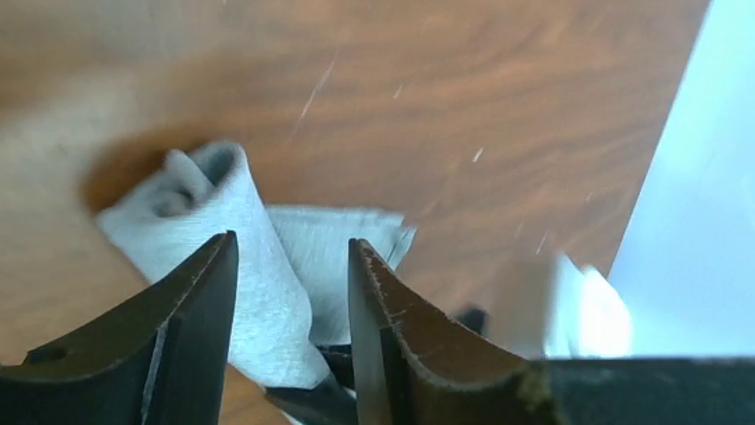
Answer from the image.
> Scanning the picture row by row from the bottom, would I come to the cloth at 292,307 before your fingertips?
Yes.
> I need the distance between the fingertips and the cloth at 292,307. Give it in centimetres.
My estimate: 11.1 centimeters.
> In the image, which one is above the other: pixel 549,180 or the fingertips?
In the image, pixel 549,180 is above the fingertips.
